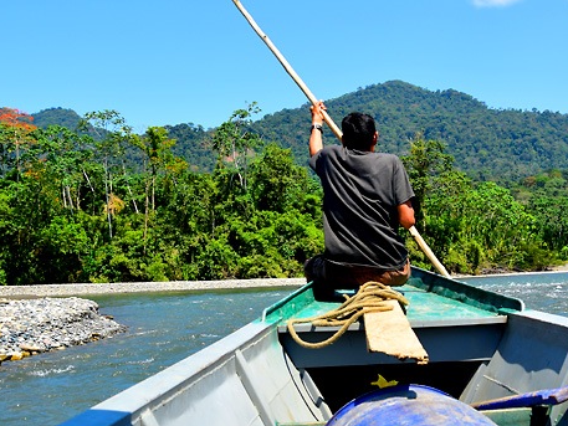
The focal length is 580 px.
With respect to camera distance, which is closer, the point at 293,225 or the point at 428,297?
the point at 428,297

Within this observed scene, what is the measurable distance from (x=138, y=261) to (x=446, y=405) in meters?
28.5

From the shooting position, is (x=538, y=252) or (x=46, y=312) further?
(x=538, y=252)

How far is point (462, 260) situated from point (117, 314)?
64.5 ft

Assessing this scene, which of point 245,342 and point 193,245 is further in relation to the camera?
point 193,245

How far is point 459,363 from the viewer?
316 centimetres

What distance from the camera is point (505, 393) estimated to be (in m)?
2.64

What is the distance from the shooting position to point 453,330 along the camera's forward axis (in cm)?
293

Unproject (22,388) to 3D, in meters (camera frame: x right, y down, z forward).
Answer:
(-3.18, 2.18, 7.59)

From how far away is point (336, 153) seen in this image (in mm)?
3186

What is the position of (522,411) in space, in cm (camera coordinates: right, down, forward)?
(92, 77, 211)

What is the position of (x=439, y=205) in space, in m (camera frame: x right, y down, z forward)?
(8.98, -0.43, 32.67)

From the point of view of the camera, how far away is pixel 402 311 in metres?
2.83

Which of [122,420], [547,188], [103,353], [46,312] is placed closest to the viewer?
[122,420]

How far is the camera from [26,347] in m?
10.2

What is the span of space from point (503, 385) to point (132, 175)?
3305cm

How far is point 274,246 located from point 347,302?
27174mm

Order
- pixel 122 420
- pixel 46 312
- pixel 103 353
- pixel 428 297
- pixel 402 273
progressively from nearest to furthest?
1. pixel 122 420
2. pixel 402 273
3. pixel 428 297
4. pixel 103 353
5. pixel 46 312

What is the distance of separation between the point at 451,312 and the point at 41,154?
1221 inches

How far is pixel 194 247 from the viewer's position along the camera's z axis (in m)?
29.5

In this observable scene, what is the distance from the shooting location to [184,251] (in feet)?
96.5

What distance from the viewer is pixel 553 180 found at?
74676 millimetres

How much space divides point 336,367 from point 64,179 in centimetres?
3030
